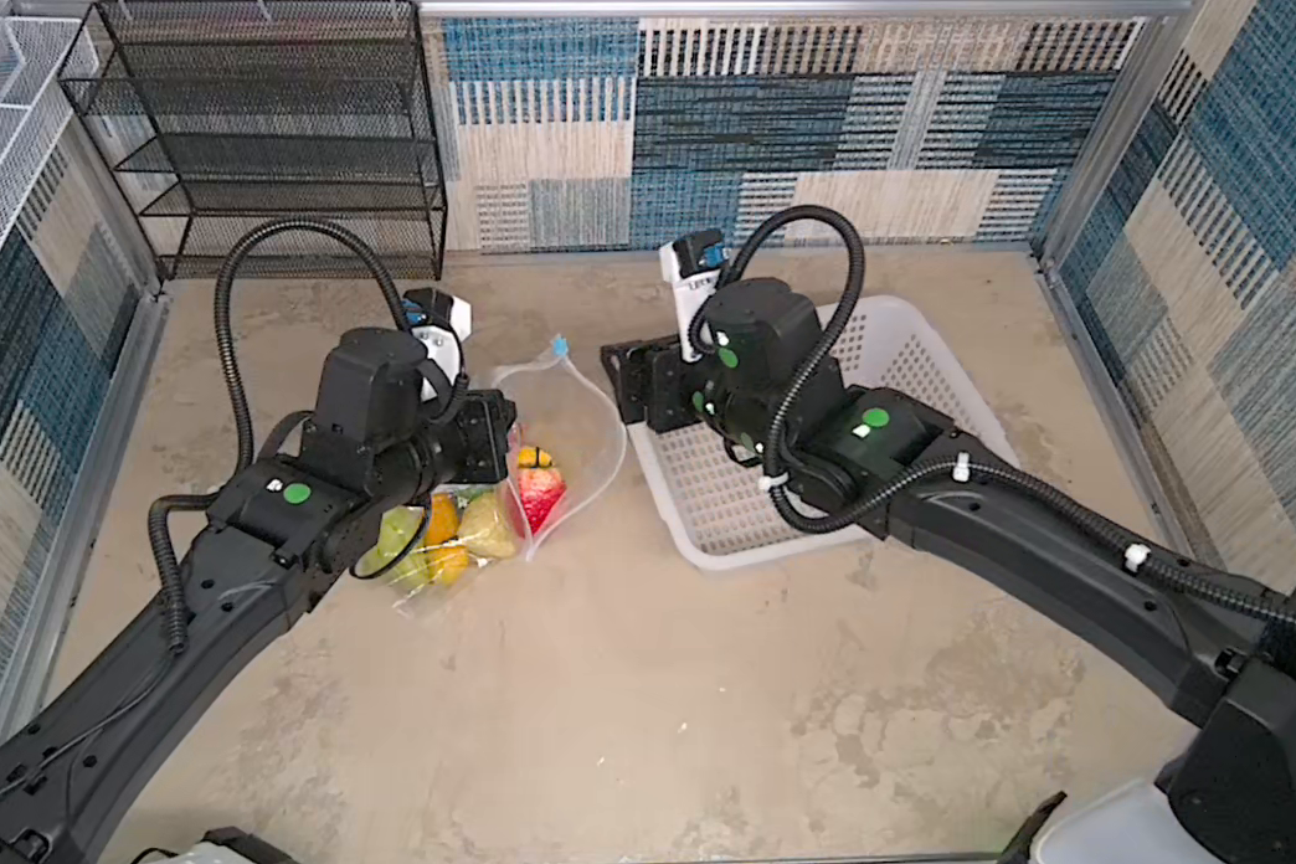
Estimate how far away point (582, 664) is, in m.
0.901
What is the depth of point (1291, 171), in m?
0.852
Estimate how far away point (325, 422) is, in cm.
58.4
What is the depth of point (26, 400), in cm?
99.1
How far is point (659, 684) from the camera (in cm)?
87.9
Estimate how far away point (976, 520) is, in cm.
51.6
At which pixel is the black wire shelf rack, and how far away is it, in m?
(198, 111), 1.084 m
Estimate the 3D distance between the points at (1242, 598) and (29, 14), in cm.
109.3
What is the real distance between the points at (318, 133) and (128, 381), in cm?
39.1
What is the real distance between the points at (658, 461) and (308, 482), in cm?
43.3
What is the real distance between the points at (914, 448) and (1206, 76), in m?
0.698
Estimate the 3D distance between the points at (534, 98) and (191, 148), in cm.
41.2
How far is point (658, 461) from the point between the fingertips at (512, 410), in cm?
19.9
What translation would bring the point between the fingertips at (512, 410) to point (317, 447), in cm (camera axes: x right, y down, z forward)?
-11.0, 1.0, -19.9
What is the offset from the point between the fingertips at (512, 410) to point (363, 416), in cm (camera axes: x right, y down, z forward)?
-7.8, -1.0, -21.6
